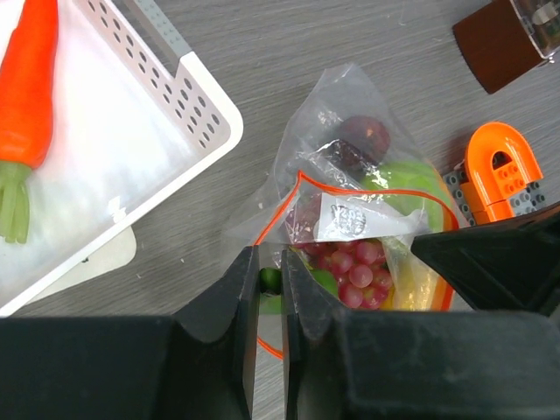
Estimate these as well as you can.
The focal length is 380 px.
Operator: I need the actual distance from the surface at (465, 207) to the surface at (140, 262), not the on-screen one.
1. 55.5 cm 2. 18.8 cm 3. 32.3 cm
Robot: 3
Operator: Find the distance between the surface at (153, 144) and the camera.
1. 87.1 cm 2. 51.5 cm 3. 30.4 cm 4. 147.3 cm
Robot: 3
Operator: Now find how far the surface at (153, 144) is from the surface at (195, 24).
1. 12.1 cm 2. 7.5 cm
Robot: 1
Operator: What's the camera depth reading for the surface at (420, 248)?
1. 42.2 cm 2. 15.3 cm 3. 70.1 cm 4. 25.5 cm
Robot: 4
